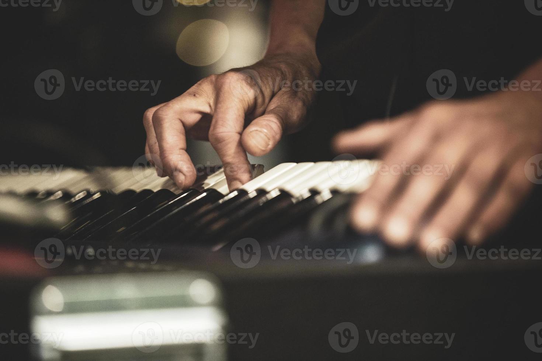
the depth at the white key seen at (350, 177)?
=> 52.5 cm
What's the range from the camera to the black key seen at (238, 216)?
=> 50.2 cm
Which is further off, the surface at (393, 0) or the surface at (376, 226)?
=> The surface at (393, 0)
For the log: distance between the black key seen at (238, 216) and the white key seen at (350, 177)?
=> 9.4 cm
